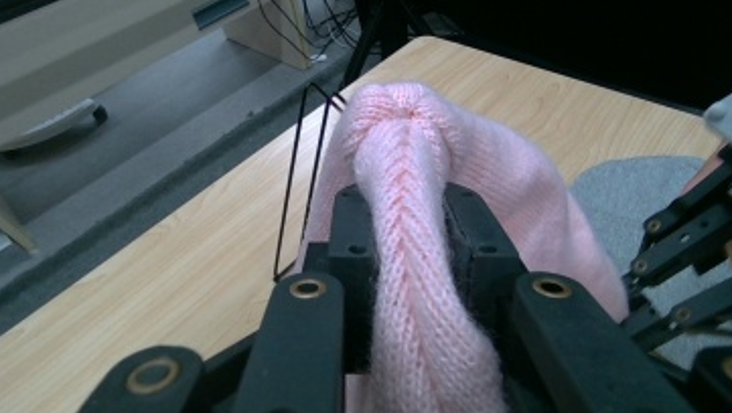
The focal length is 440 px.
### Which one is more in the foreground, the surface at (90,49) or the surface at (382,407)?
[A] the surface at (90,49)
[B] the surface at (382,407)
B

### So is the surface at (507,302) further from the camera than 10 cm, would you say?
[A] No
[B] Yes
A

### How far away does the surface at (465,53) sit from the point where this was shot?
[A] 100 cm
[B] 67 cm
B

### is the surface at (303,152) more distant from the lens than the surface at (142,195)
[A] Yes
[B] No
B

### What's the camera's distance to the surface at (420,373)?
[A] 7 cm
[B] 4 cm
A

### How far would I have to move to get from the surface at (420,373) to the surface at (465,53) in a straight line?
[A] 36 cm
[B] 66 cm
B

